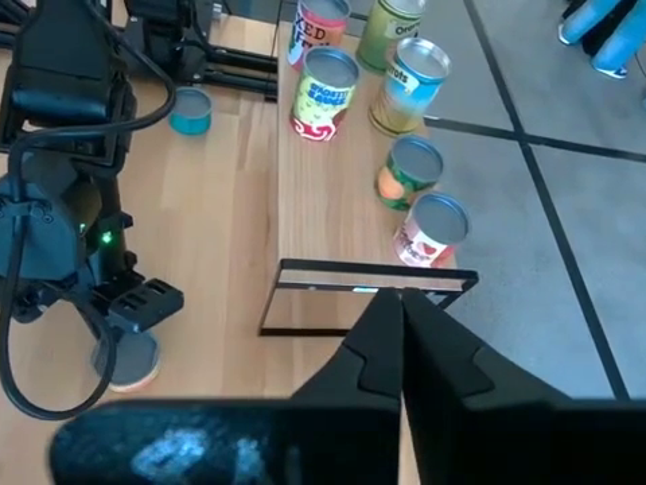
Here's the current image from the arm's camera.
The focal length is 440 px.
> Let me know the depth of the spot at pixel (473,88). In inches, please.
95.3 in
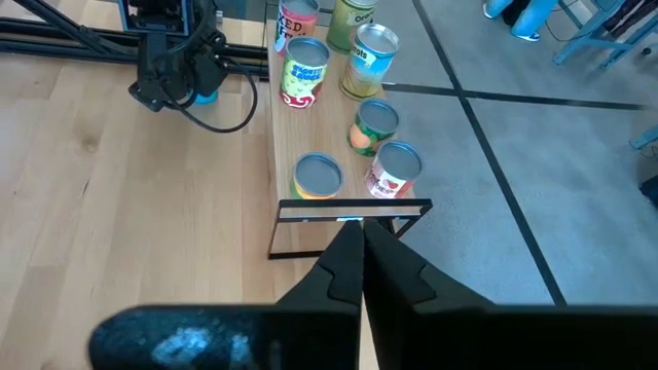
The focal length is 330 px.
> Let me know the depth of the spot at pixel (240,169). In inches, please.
23.7 in
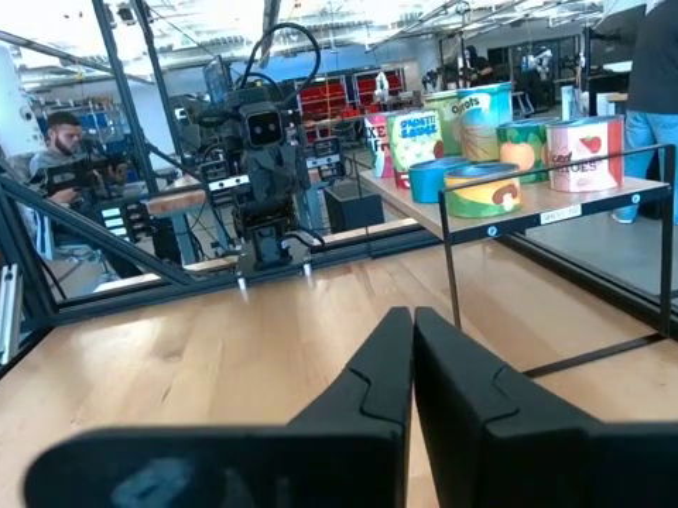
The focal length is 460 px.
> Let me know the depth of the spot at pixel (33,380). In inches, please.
22.5 in
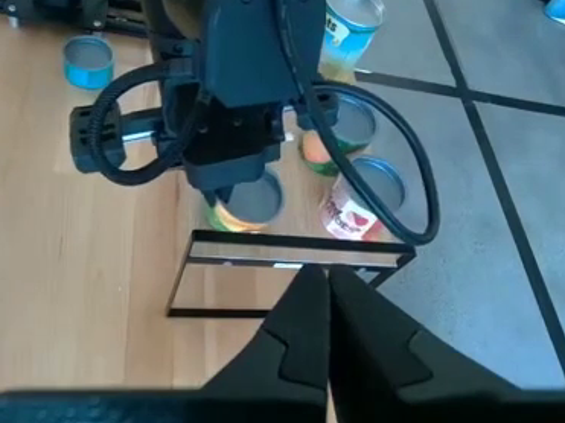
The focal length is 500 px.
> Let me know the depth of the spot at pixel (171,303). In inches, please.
20.1 in
